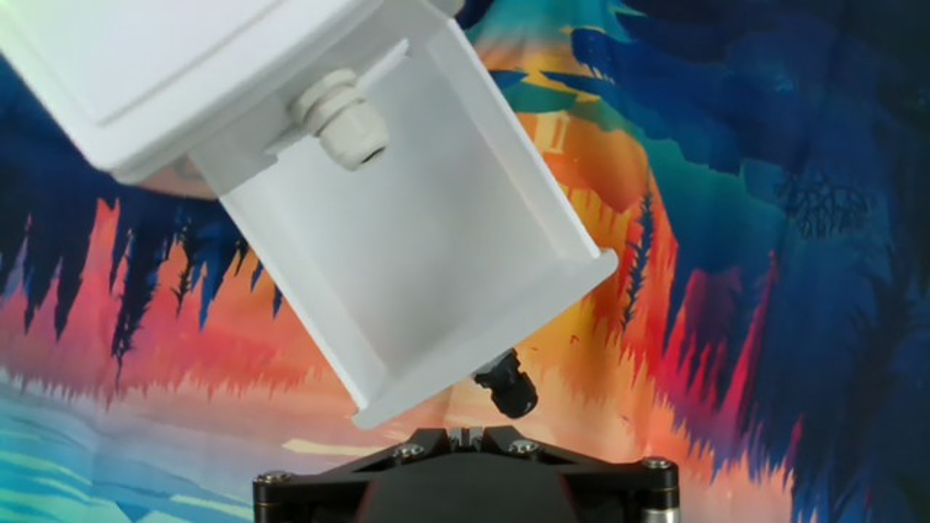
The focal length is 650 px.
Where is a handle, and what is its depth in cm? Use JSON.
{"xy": [507, 388], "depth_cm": 36.7}
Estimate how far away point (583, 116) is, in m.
0.438
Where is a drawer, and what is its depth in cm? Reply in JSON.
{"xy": [414, 231], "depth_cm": 43.2}
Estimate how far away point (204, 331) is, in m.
0.437
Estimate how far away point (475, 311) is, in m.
0.437
